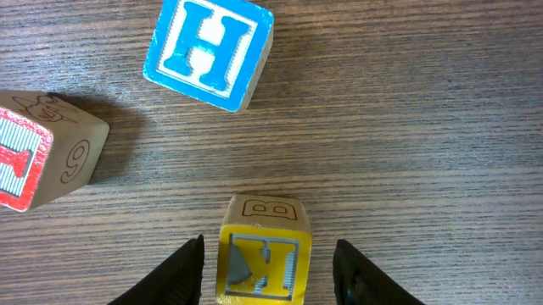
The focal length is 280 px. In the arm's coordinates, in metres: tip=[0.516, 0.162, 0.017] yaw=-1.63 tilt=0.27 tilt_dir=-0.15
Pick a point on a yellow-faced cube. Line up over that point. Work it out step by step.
Yellow-faced cube: pixel (265, 240)
Spot straight below the gripper: (268, 252)
Offset right in the image ≈ 0.000 m
Offset up in the image ≈ 0.008 m
Image right, in the arm's axes = (cos(yaw), sin(yaw)) = (cos(-1.63), sin(-1.63)) = (-0.059, -0.998)
Image up, in the arm's axes = (-sin(yaw), cos(yaw)) = (0.998, -0.059)
Move = offset right · image right + offset up · image up = 0.000 · (-0.059, -0.998) + 0.008 · (0.998, -0.059) = (0.008, 0.000) m
Target = tip + move = (0.516, 0.162) + (0.008, 0.000) = (0.524, 0.162) m
Distance to move = √(0.008² + 0.000²) = 0.008 m
Lined up to begin with (within 0.02 m)? 0.008 < 0.02, so yes
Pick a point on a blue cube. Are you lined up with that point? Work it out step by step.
Blue cube: pixel (212, 41)
Spot straight below the gripper: (268, 252)
Offset right in the image ≈ -0.016 m
Offset up in the image ≈ 0.069 m
Image right, in the arm's axes = (cos(yaw), sin(yaw)) = (cos(-1.63), sin(-1.63)) = (-0.059, -0.998)
Image up, in the arm's axes = (-sin(yaw), cos(yaw)) = (0.998, -0.059)
Move = offset right · image right + offset up · image up = -0.016 · (-0.059, -0.998) + 0.069 · (0.998, -0.059) = (0.070, 0.012) m
Target = tip + move = (0.516, 0.162) + (0.070, 0.012) = (0.586, 0.174) m
Distance to move = √(0.070² + 0.012²) = 0.071 m
Lined up (within 0.02 m)? 0.071 ≥ 0.02, so no
